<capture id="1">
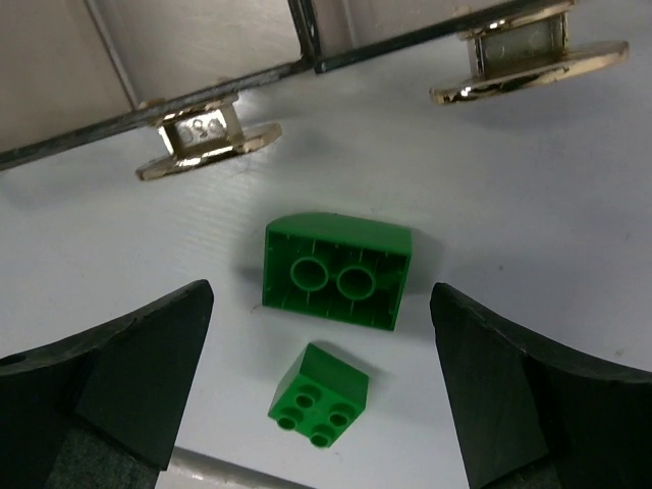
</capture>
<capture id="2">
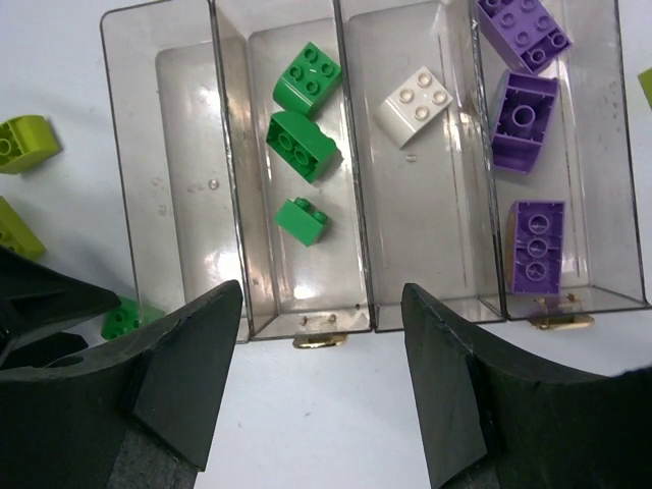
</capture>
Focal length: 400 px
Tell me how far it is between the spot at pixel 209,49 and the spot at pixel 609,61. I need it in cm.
27.8 cm
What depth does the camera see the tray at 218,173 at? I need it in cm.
32.0 cm
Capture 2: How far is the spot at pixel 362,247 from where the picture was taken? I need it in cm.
25.1 cm
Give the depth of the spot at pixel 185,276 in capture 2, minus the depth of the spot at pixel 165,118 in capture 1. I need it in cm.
23.3 cm
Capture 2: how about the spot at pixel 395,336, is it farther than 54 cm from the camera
no
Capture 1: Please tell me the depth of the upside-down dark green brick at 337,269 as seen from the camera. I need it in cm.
13.6 cm
